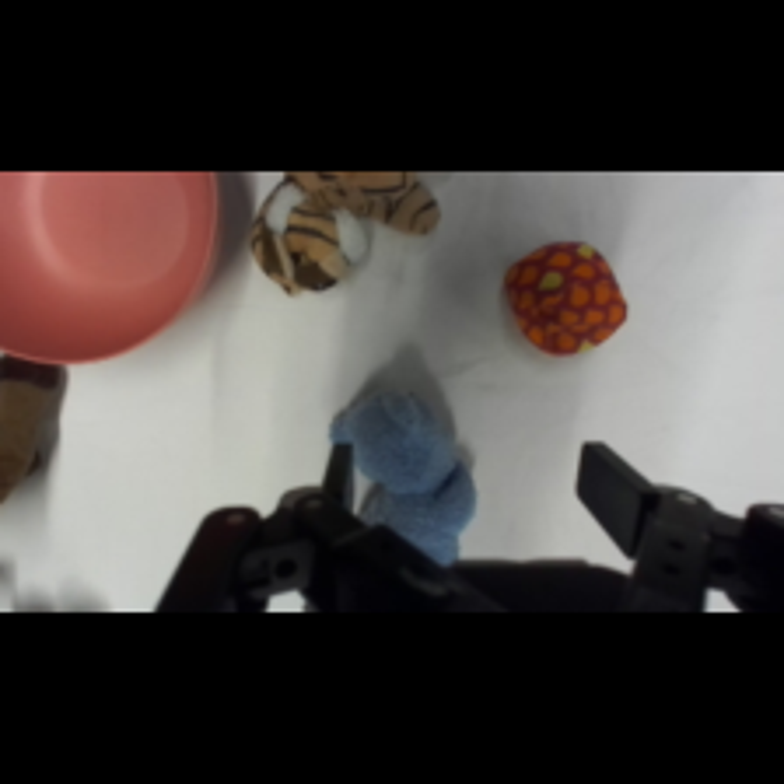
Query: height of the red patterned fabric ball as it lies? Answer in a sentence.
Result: I'd say 4.8 cm.
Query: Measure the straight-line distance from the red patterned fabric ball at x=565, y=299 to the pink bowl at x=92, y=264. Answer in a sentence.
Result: It comes to 29.7 cm.
